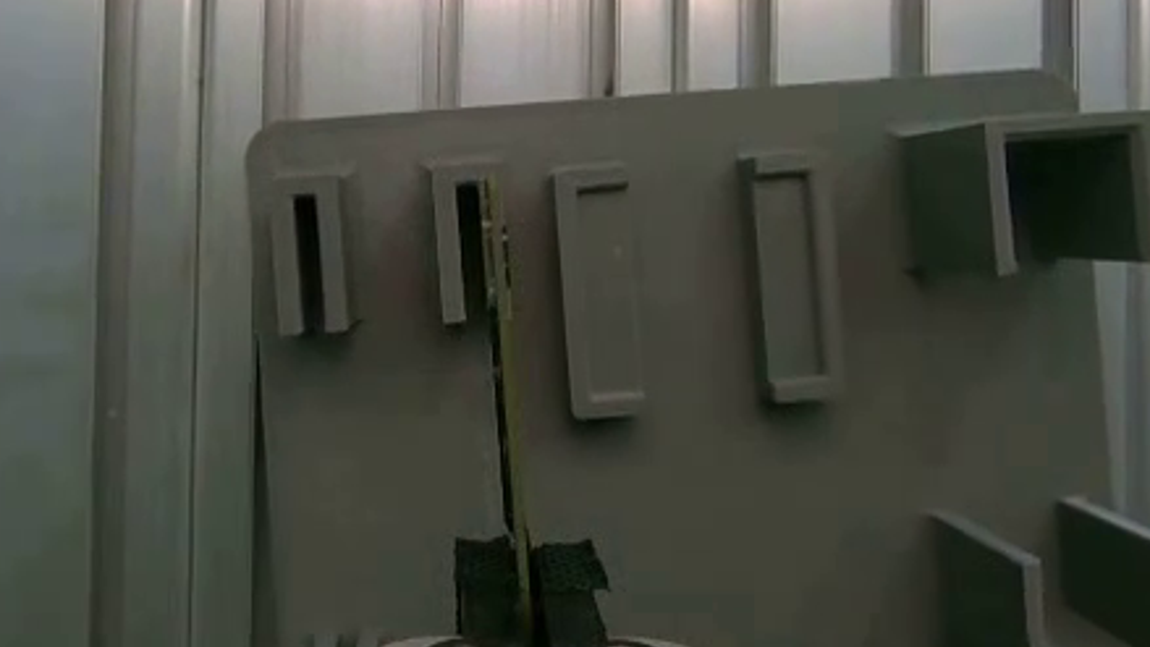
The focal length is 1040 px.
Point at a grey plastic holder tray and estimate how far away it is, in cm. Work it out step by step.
Position in the image: (808, 302)
Edge pixels: (266, 445), (1100, 392)
Apparent size = √((1100 − 266)² + (445 − 392)²) = 836 px
True size ≈ 20.6 cm
Depth = focal length × true size / apparent size = 1040 × 20.6 / 836 = 25.6 cm
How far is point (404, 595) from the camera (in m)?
0.249
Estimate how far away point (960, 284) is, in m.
0.255
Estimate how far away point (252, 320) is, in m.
0.257
